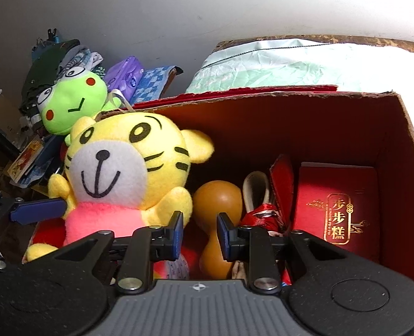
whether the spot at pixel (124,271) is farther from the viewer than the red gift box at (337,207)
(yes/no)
No.
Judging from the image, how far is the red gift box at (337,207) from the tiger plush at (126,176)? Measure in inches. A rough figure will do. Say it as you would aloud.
Seven inches.
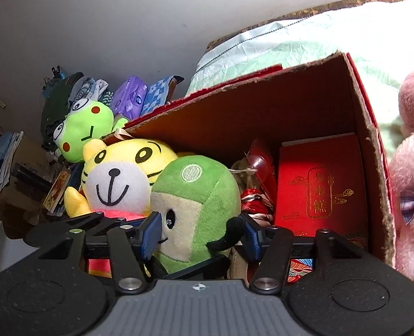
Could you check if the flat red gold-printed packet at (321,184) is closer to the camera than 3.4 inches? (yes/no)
No.
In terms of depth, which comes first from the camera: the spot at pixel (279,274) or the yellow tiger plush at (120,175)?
The spot at pixel (279,274).
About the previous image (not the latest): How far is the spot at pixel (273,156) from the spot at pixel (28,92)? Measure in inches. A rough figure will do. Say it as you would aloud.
Twenty-seven inches.
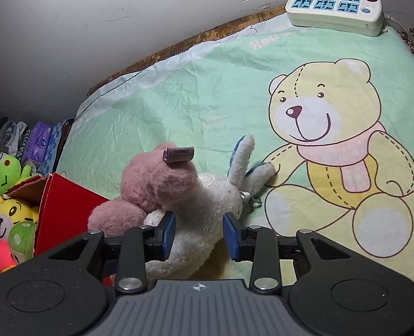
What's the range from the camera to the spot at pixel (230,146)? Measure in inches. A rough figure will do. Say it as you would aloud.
Twelve inches.
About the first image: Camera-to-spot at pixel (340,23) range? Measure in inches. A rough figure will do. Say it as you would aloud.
Fifteen inches.
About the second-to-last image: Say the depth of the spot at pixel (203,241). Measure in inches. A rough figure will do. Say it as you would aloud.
Six inches.
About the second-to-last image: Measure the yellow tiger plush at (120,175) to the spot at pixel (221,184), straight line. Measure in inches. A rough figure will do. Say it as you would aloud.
Four inches.
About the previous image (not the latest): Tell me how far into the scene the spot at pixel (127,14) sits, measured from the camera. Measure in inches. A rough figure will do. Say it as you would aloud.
Twenty inches.
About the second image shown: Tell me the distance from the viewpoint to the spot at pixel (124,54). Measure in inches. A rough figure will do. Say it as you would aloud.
Twenty-six inches.
